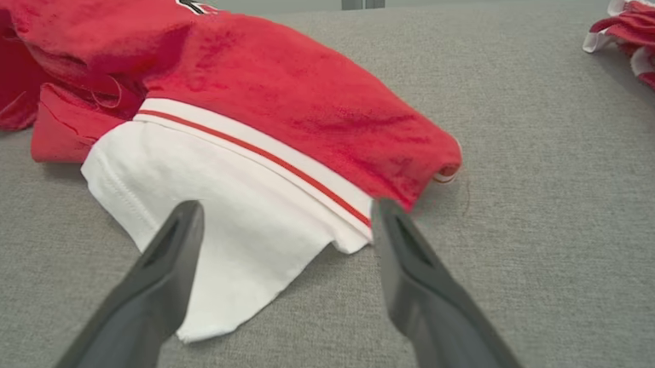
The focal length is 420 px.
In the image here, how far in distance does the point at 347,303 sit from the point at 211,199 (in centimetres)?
8.3

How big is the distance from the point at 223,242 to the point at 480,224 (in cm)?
12.9

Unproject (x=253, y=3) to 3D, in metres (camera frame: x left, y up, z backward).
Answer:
(0.133, 0.326, -0.741)

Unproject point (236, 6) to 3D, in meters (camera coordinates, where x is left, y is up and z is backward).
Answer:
(0.165, 0.325, -0.744)

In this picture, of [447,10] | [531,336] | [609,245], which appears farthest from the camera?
[447,10]

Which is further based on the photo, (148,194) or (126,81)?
(126,81)

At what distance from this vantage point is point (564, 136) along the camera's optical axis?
0.868 feet

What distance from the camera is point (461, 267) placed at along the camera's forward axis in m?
0.207

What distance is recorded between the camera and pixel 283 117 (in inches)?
9.08

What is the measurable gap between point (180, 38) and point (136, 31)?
27 millimetres

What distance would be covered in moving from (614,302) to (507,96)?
148mm

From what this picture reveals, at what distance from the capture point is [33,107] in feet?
0.983

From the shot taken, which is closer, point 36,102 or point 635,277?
point 635,277

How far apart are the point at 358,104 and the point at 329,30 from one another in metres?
0.203

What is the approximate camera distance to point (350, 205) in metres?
0.218

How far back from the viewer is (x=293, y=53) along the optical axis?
0.242 m

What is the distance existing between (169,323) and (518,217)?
0.631 feet

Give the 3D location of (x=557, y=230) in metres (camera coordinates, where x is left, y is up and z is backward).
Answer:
(-0.111, -0.022, -0.219)

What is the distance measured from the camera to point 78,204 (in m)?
0.247

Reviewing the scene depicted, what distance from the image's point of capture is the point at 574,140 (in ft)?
0.860

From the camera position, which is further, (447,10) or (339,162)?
(447,10)

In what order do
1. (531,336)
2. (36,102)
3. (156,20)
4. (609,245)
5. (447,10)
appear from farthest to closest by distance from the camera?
(447,10) → (36,102) → (156,20) → (609,245) → (531,336)

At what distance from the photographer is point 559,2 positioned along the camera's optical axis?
42.6cm
